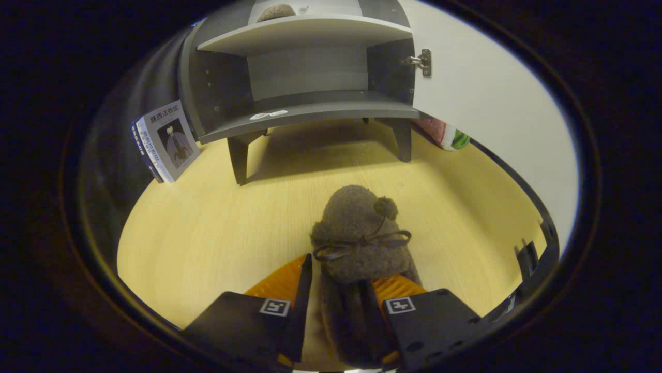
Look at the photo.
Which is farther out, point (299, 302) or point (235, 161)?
point (235, 161)
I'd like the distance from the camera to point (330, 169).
roughly 0.316 meters
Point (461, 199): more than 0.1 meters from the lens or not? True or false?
true
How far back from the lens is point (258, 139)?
roughly 0.468 meters
